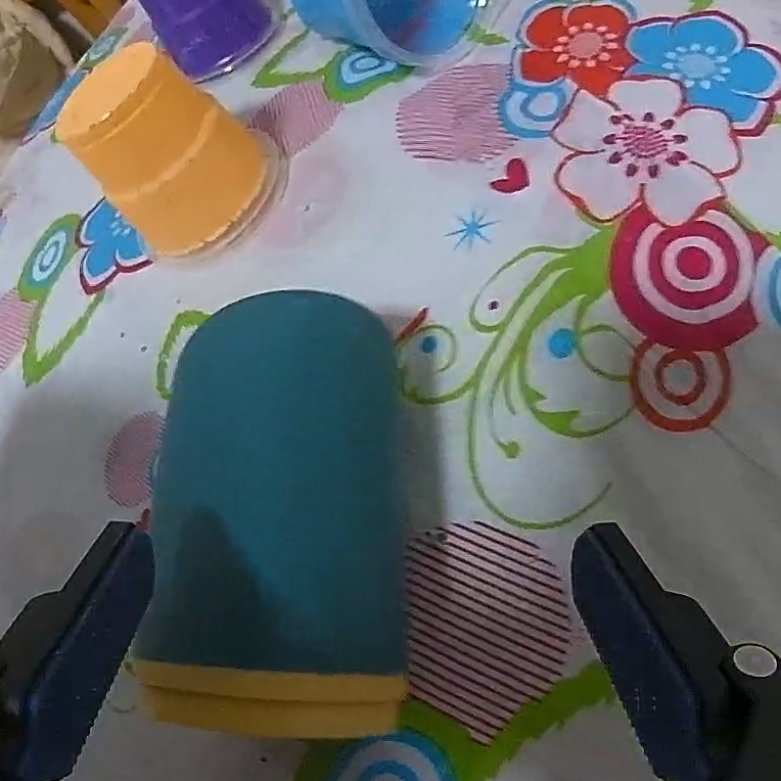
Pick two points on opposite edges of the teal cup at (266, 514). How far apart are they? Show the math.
Physical size ≈ 6.2 cm
Opposite edges: (151, 512), (406, 517)
Size in pixels = √((406 − 151)² + (517 − 512)²) = 255 px
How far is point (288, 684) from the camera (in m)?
0.112
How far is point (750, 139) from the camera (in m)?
0.178
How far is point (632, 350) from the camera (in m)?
0.167
